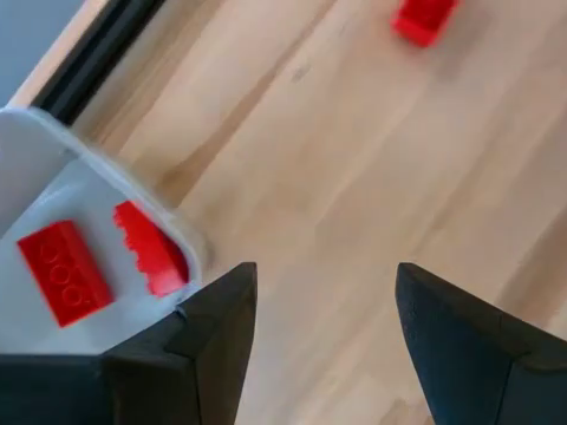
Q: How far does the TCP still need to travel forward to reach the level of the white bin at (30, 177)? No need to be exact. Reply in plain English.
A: Estimated 14 centimeters.
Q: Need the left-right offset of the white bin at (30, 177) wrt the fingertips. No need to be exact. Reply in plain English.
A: That's 19 centimeters left.
